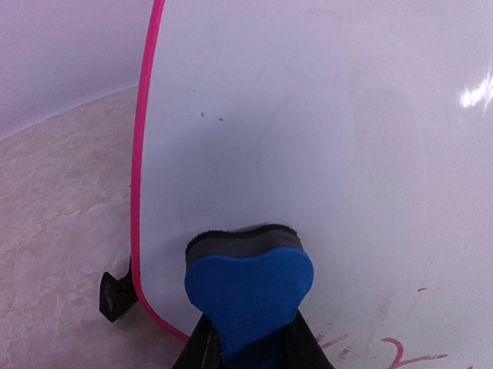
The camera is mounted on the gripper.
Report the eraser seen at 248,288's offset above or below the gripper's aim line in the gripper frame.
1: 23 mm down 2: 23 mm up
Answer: 2
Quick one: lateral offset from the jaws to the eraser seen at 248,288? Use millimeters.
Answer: 1 mm to the left
